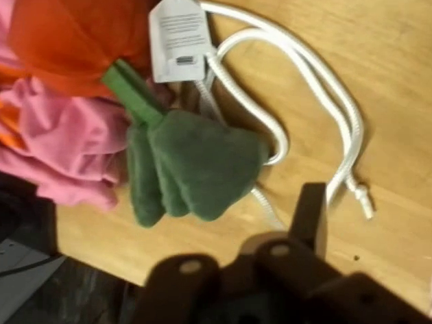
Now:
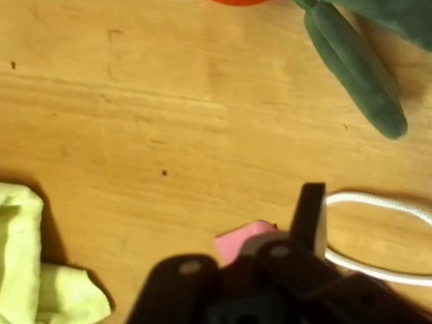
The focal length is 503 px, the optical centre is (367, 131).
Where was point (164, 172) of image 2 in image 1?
out of view
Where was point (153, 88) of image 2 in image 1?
out of view
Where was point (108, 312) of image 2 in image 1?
out of view
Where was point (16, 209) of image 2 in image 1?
out of view
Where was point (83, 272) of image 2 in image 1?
out of view
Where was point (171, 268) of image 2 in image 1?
on the gripper
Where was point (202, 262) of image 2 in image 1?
on the gripper
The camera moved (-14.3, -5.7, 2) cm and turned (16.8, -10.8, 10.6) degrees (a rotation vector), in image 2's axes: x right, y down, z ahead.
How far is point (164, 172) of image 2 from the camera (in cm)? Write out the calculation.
In image 1: out of view, so can't triangulate
Estimated depth ≈ 37.6 cm
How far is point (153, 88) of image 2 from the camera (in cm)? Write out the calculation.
In image 1: out of view, so can't triangulate
Estimated depth ≈ 35.5 cm
